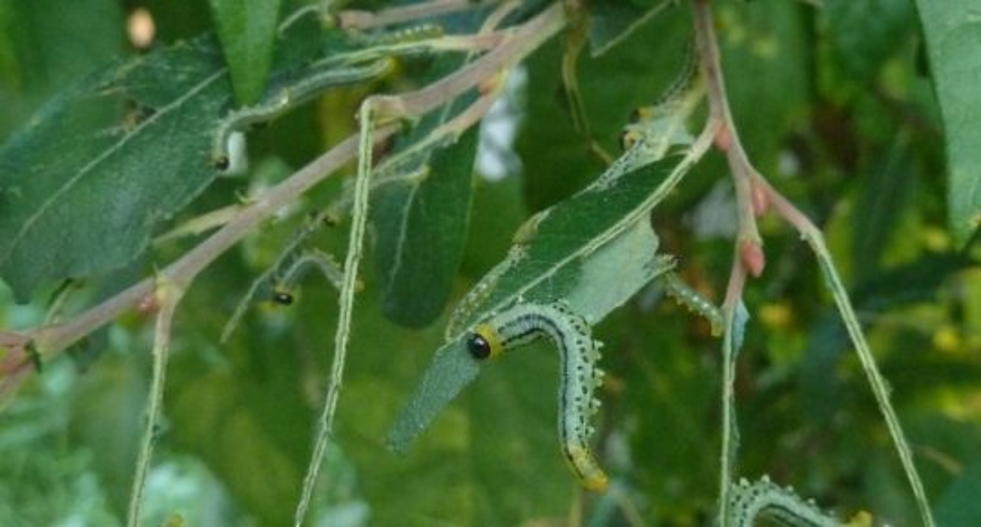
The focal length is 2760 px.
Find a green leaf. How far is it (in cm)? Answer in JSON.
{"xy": [553, 268], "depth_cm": 20.6}
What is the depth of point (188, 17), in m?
0.270
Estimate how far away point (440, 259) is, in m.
0.240
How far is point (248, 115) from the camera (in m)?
0.218
